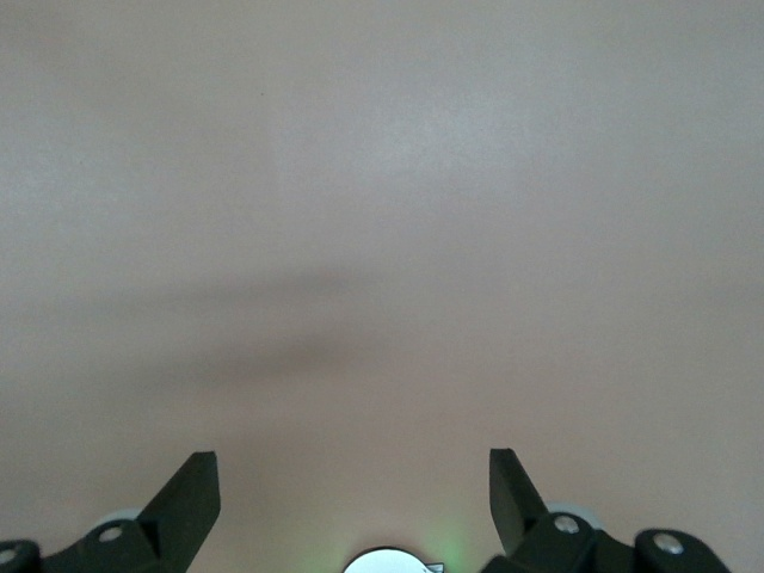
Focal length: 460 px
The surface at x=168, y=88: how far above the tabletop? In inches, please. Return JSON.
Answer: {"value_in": 0.0}
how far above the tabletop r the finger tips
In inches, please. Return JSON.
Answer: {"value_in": 18.4}
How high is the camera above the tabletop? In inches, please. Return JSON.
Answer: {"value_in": 24.2}
